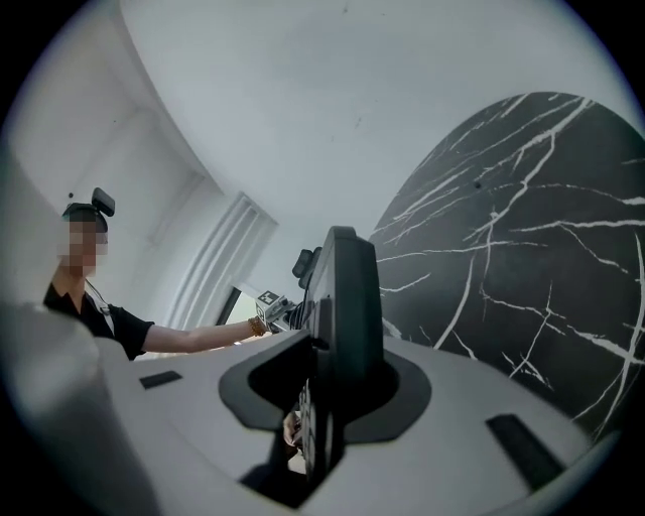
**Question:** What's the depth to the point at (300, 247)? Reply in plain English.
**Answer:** It's roughly 81.5 inches from the lens.

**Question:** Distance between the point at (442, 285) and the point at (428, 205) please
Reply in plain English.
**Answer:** Close to 8.9 inches.

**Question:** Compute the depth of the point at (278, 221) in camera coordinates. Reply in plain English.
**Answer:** Roughly 78.4 inches from the viewpoint.

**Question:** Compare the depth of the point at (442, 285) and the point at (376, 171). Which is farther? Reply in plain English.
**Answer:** Probably the point at (376, 171).

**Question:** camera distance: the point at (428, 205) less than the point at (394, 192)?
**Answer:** Yes.

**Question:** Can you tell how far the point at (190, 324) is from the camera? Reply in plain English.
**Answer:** Close to 63.5 inches.

